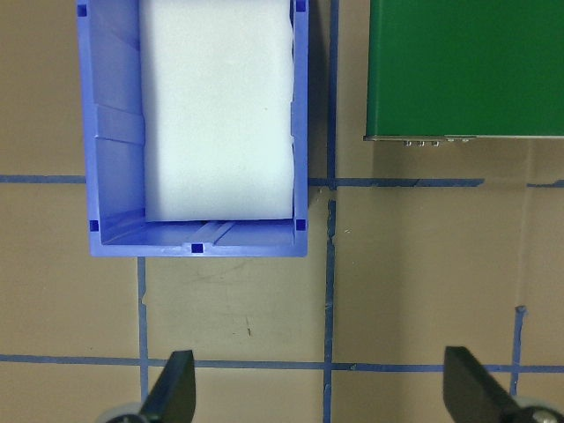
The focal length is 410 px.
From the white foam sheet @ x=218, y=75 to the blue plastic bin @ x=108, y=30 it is 12 cm.
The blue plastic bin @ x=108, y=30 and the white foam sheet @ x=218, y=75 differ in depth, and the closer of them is the blue plastic bin.
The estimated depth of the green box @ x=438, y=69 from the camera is 41 cm.
